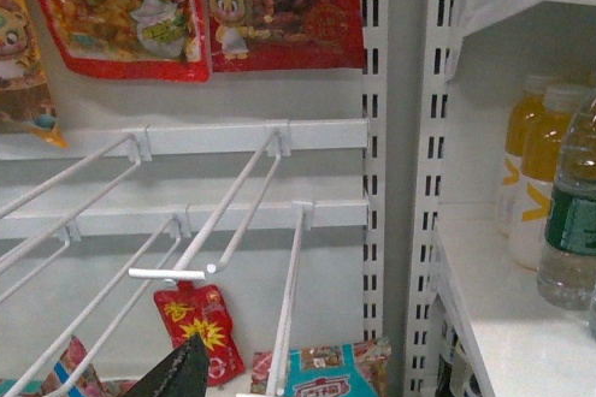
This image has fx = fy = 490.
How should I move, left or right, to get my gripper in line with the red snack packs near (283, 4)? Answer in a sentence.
To reach the red snack packs near (283, 4), the hand has to go left.
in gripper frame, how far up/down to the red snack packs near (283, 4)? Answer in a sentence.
The TCP, moving up or down in gripper coordinates to center on the red snack packs near (283, 4), needs to go 38 mm up.
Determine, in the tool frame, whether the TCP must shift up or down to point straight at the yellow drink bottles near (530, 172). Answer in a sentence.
For pointing at the yellow drink bottles near (530, 172), the required vertical shift in the end effector's frame is down.
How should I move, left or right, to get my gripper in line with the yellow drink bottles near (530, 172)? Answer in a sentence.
To reach the yellow drink bottles near (530, 172), the hand has to go right.
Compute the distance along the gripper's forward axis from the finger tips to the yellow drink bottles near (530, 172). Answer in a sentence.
Along the gripper's pointing direction, the yellow drink bottles near (530, 172) lies ahead of the fingertips by 357 mm.
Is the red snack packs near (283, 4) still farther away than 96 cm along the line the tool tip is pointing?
No.
